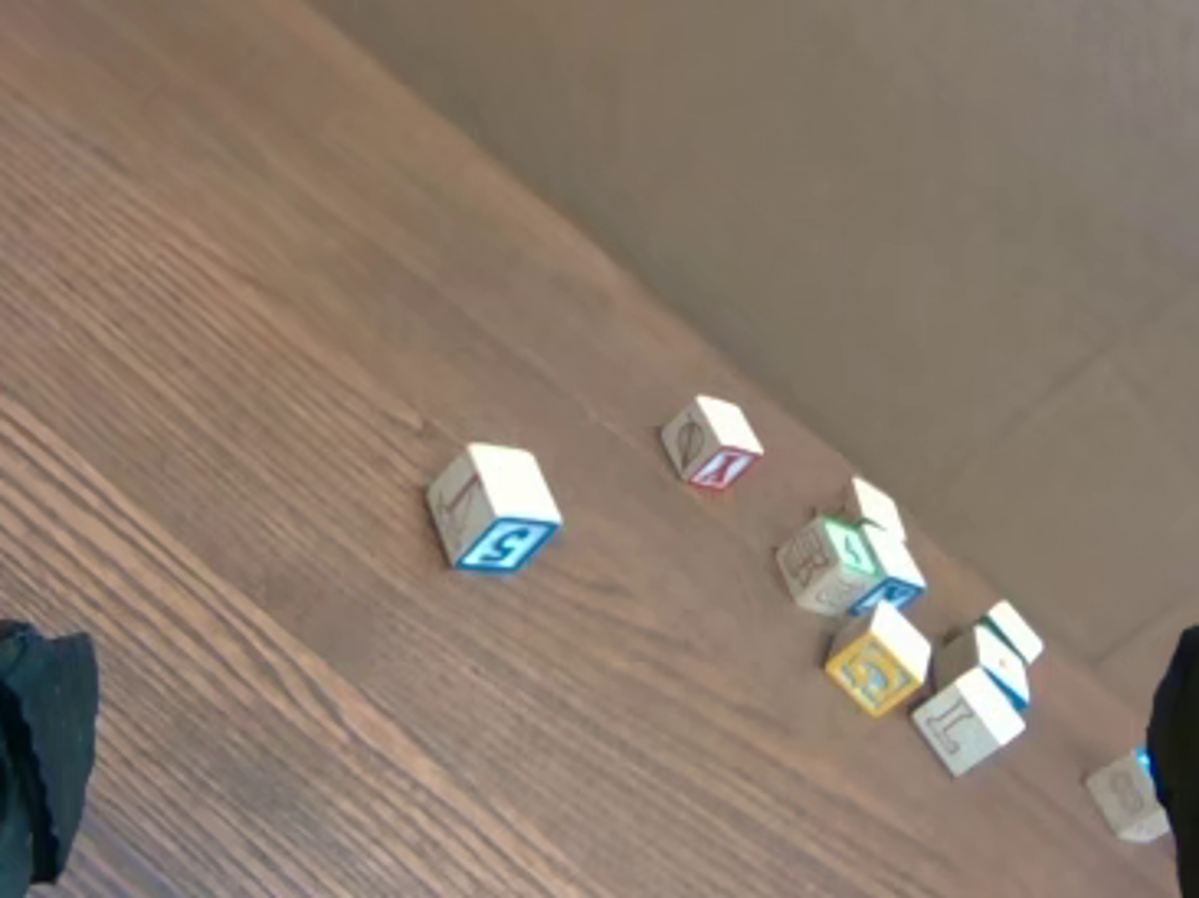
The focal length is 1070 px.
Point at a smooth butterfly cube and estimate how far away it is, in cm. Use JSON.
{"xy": [882, 650], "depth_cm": 44.5}
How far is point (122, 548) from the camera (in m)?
0.281
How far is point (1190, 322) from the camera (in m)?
0.578
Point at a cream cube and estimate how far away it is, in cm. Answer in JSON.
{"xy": [489, 499], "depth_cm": 34.7}
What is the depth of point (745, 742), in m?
0.386
